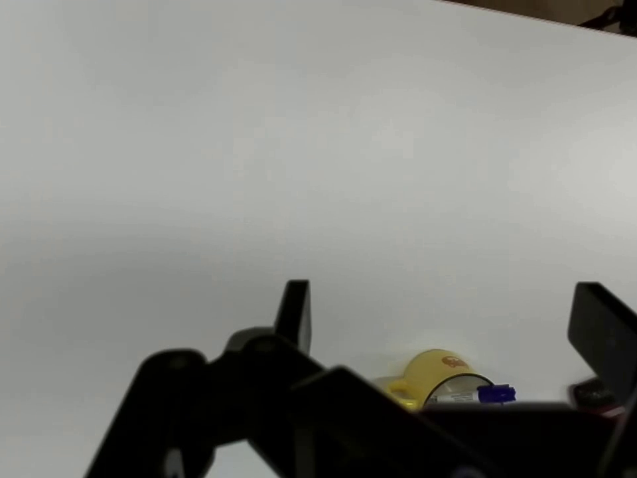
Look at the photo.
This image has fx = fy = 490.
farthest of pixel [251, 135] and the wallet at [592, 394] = wallet at [592, 394]
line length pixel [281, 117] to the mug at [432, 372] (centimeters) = 33.2
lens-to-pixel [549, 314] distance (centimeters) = 60.4
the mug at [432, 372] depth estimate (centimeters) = 55.0
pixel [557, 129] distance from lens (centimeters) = 56.3
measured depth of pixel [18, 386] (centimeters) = 55.1
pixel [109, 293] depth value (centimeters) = 54.3
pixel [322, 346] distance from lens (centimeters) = 57.9
